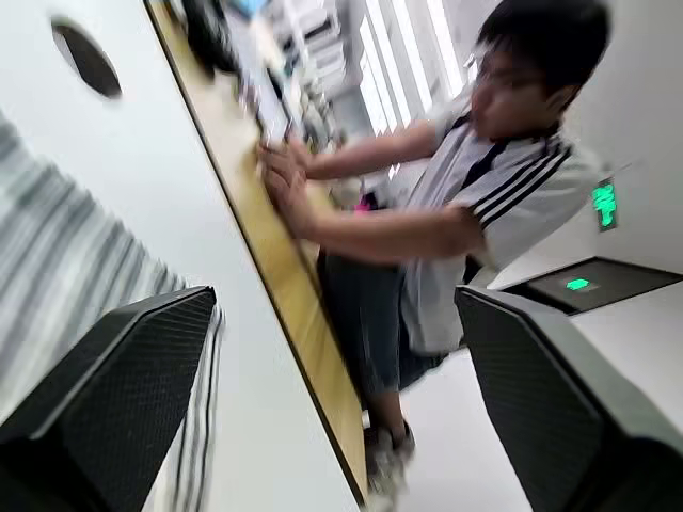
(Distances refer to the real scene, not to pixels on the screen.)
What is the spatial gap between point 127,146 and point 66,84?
0.046 m

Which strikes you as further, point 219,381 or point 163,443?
point 219,381

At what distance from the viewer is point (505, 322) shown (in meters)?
0.076

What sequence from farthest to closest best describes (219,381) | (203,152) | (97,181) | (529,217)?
(529,217)
(203,152)
(219,381)
(97,181)

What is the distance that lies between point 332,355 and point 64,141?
1.495ft

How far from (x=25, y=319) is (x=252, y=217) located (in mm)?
303

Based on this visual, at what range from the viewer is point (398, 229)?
1.954ft

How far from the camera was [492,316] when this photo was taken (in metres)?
0.081

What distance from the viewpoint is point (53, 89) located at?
0.178 meters

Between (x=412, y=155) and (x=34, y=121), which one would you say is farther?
(x=412, y=155)

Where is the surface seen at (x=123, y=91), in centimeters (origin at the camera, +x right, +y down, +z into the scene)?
(-16.1, -13.7, 24.1)

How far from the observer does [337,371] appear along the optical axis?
55.3cm

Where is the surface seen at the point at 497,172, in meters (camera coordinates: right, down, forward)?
(0.320, -0.208, 0.655)

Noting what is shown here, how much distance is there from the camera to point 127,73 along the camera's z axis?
0.831 feet

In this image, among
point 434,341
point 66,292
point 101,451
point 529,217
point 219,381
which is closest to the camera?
point 101,451

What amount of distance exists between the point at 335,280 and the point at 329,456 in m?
0.328

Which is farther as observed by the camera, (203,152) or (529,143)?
(529,143)

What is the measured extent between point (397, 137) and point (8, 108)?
82.9 centimetres

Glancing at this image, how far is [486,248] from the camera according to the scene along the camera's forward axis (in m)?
0.618

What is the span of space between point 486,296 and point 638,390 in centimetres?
3.7

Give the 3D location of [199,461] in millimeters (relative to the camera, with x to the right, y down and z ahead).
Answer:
(-83, 110, 191)

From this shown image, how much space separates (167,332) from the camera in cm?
7.7

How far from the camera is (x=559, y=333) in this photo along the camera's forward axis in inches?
2.55
